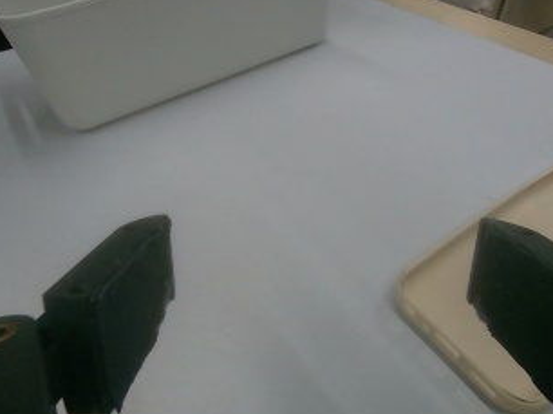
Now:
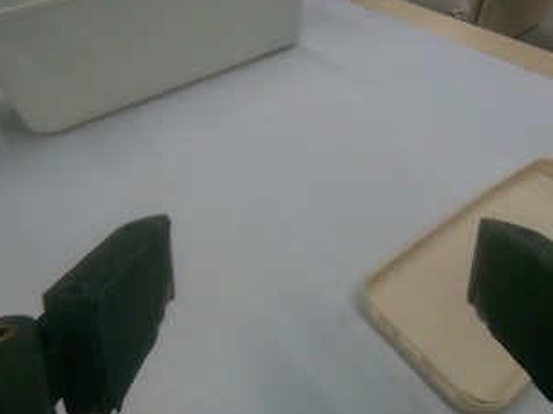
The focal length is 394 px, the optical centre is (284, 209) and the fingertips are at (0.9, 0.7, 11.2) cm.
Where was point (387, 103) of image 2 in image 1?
[417, 101]
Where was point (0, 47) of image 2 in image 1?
[37, 46]
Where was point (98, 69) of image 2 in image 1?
[130, 67]
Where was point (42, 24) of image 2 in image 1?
[78, 23]
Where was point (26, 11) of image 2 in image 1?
[63, 10]
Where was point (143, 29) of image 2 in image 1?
[174, 28]
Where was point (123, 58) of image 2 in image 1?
[154, 56]
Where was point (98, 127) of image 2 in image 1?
[128, 124]
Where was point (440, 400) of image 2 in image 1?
[478, 399]
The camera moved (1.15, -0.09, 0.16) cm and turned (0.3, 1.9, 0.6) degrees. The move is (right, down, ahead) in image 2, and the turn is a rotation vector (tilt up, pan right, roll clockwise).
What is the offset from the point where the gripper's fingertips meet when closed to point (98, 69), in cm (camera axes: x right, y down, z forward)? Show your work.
Same point in image 1: (130, 67)
Lens distortion: small
With the camera's turn undone = (130, 67) rotated by (-0.3, -1.9, -0.6) degrees = (114, 69)
Shift in x = 114 − 98 = 16 px
Pixels from centre = 114 − 284 = -170 px
Depth = (focal length × move right − pixels from centre × move ahead) ÷ shift = (394 × 1.15 − (-170) × 0.16) ÷ 16 = (453.1 − (-27.2)) ÷ 16 = 480.3 ÷ 16 = 30.0 cm
Right of the camera = (x − centre x) × depth ÷ focal length = (98 − 284) × 30.0 ÷ 394 = -14.2 cm
Down from the camera = (y − centre y) × depth ÷ focal length = (69 − 209) × 30.0 ÷ 394 = -10.7 cm
From the fingertips = (right, down, depth) − fingertips = (-14.2, -10.7, 30.0) − (0.9, 0.7, 11.2) = (-15.1, -11.4, 18.8) cm
If I closed now, would that point be between the fingertips? no
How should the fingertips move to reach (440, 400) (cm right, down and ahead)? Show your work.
Same point in image 1: (478, 399)
Lens distortion: small
With the camera's turn undone = (478, 399) rotated by (-0.3, -1.9, -0.6) degrees = (464, 397)
Shift in x = 464 − 440 = 24 px
Pixels from centre = 464 − 284 = 180 px
Depth = (focal length × move right − pixels from centre × move ahead) ÷ shift = (394 × 1.15 − 180 × 0.16) ÷ 24 = (453.1 − 28.8) ÷ 24 = 424.3 ÷ 24 = 17.7 cm
Right of the camera = (x − centre x) × depth ÷ focal length = (440 − 284) × 17.7 ÷ 394 = 7.0 cm
Down from the camera = (y − centre y) × depth ÷ focal length = (400 − 209) × 17.7 ÷ 394 = 8.6 cm
From the fingertips = (right, down, depth) − fingertips = (7.0, 8.6, 17.7) − (0.9, 0.7, 11.2) = (6.1, 7.9, 6.5) cm
If I closed now, would that point be between the fingertips? no
